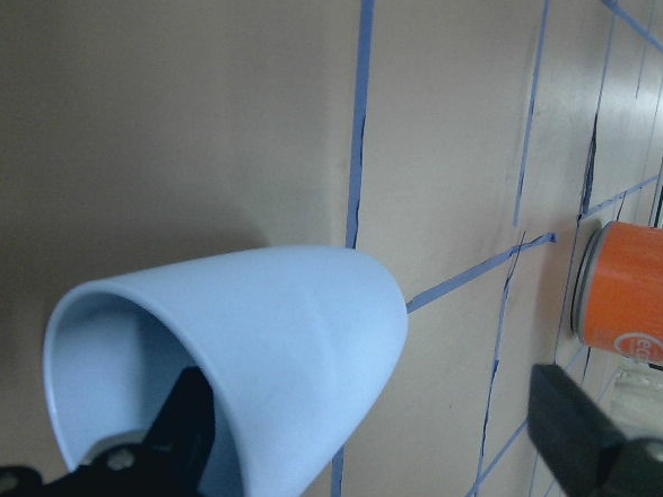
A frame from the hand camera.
What's the camera's distance to the spot at pixel 168,432?
(A) 4.4 inches (B) 2.7 inches
Answer:
(A) 4.4 inches
What's the camera's distance to the spot at pixel 289,165?
(A) 8.5 inches (B) 17.4 inches
Answer:
(A) 8.5 inches
What's the camera's distance to the spot at pixel 345,360?
(A) 5.9 inches (B) 10.8 inches
Answer:
(A) 5.9 inches
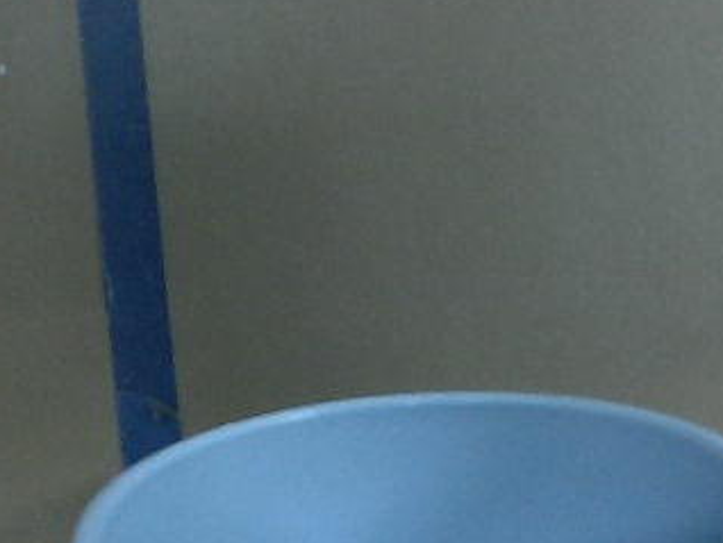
What's the camera's distance to the spot at pixel 162,246?
(A) 7.1 inches (B) 1.3 inches (C) 4.0 inches (D) 2.3 inches
Answer:
(A) 7.1 inches
What's the camera's distance to the spot at pixel 69,60?
(A) 7.1 inches (B) 11.2 inches (C) 4.5 inches (D) 2.8 inches
Answer:
(A) 7.1 inches
What's the camera's distance to the spot at pixel 169,428?
(A) 10.6 inches (B) 4.6 inches (C) 7.0 inches (D) 3.1 inches
Answer:
(C) 7.0 inches
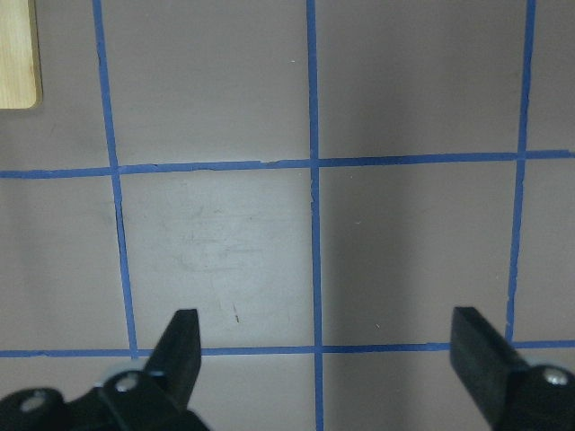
What's the camera's distance to the spot at pixel 509,319?
(A) 20.5 inches (B) 44.4 inches
Answer:
(A) 20.5 inches
What's the camera's distance to the spot at pixel 446,207?
(A) 34.2 inches (B) 19.6 inches
Answer:
(B) 19.6 inches
What's the camera's distance to the spot at pixel 465,170?
(A) 19.2 inches (B) 11.4 inches (C) 4.0 inches (D) 6.8 inches
Answer:
(A) 19.2 inches
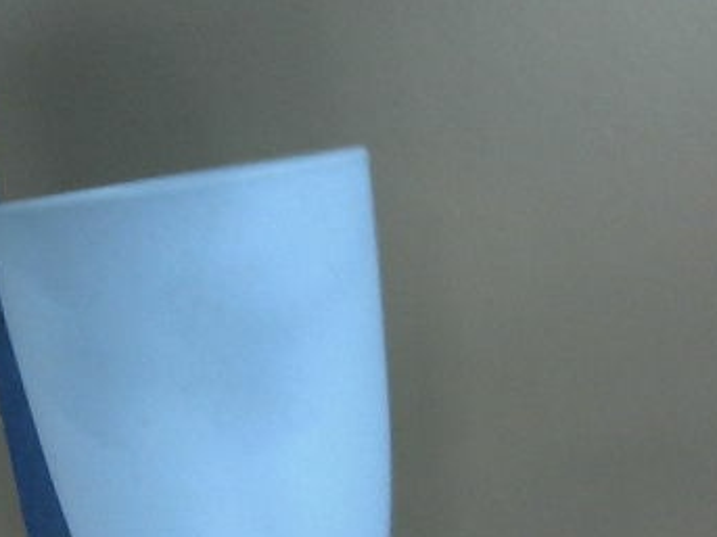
What's the camera's distance to the spot at pixel 571,352?
(A) 7.1 inches (B) 10.5 inches (C) 4.8 inches
Answer:
(B) 10.5 inches
What's the camera's distance to the spot at pixel 295,310?
(A) 4.2 inches (B) 7.0 inches
Answer:
(B) 7.0 inches
What's the camera's distance to the spot at pixel 270,314?
(A) 6.9 inches (B) 3.3 inches
Answer:
(A) 6.9 inches
